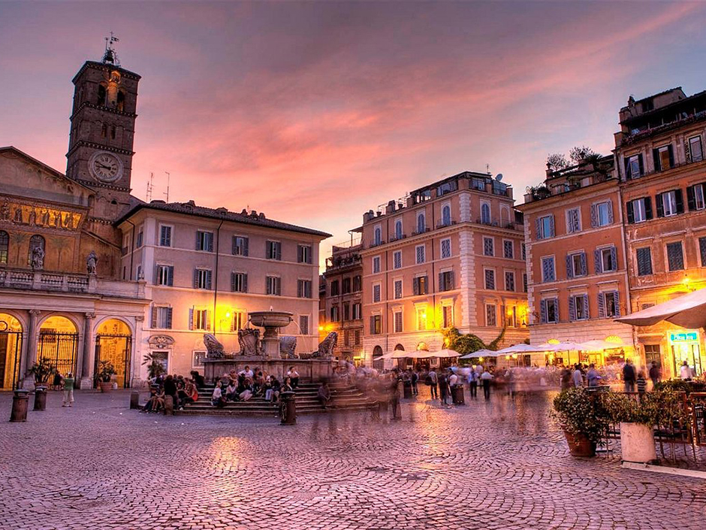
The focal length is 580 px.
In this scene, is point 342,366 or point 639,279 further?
point 639,279

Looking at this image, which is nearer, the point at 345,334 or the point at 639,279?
the point at 639,279

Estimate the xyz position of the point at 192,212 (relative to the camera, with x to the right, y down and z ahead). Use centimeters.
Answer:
(-1160, -380, 4246)

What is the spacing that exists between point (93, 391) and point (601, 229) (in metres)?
32.3

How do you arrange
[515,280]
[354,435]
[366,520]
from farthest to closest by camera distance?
[515,280]
[354,435]
[366,520]

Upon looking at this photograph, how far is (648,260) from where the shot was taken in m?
34.3

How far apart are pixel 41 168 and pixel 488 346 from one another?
34.8 m

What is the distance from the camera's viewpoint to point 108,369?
35.1 metres

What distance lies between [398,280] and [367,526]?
45.6 metres

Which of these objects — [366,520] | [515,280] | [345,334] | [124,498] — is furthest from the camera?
[345,334]

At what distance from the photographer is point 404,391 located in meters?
28.2

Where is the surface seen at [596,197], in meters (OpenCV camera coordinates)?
(15.76, -4.37, 37.31)

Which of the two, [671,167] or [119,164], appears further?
[119,164]

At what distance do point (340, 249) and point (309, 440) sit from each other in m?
53.2

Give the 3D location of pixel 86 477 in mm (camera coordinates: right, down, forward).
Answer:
(-3796, 3033, 8401)

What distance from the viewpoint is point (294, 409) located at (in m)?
16.1

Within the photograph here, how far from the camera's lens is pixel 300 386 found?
70.4ft

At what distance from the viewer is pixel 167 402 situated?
19.4 m

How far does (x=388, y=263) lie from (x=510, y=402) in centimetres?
3060

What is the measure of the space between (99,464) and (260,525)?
4.88 metres

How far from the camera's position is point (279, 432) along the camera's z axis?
13996 millimetres

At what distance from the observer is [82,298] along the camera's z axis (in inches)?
1359

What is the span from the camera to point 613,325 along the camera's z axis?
35363mm
